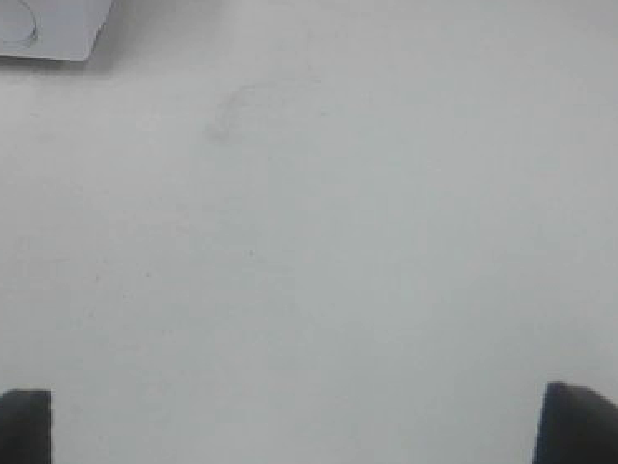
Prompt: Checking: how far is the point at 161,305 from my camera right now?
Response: The camera is 42.0 centimeters from the point at 161,305.

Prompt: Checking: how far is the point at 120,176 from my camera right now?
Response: The camera is 47.7 centimeters from the point at 120,176.

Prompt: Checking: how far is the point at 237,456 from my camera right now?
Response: The camera is 37.1 centimeters from the point at 237,456.

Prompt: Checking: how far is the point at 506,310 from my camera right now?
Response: The camera is 43.6 centimeters from the point at 506,310.

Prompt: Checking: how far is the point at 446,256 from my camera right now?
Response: The camera is 45.7 centimeters from the point at 446,256.

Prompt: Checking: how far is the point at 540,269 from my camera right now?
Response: The camera is 45.6 centimeters from the point at 540,269.

